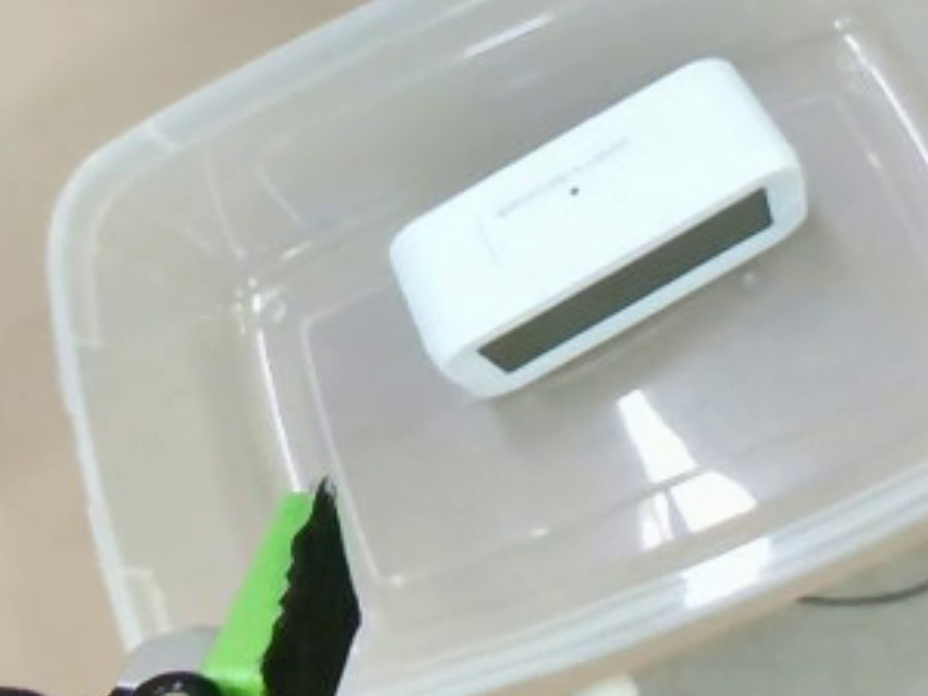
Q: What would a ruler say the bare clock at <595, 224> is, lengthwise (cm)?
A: about 13.3 centimeters
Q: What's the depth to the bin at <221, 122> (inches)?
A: about 14.6 inches
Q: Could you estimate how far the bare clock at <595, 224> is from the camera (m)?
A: about 0.351 meters
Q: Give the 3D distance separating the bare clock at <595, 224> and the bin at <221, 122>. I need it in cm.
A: about 13.4 centimeters
